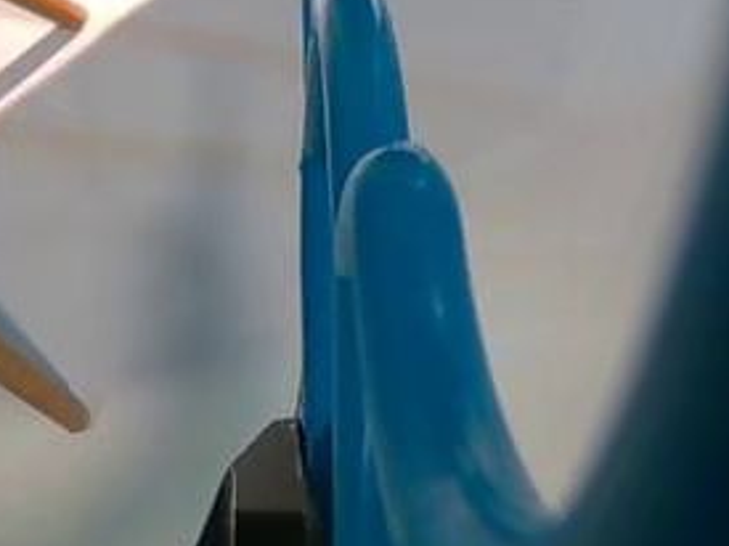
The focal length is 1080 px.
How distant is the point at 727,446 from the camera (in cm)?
6.5

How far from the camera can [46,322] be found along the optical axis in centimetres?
77.2

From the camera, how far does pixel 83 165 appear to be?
0.81 m

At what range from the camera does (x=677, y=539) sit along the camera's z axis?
0.217 ft

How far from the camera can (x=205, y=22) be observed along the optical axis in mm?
832

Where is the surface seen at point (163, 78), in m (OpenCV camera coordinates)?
(-0.158, -0.151, 0.822)

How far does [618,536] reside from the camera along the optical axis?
0.07 m

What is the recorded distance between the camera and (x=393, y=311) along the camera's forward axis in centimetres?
7.3

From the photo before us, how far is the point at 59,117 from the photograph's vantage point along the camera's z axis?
81.8cm

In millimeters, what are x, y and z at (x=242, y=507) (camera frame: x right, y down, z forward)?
(-9, 17, 77)

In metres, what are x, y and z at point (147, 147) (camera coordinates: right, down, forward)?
(-0.167, -0.096, 0.806)

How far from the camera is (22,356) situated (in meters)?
0.71

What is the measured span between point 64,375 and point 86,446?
0.06 m
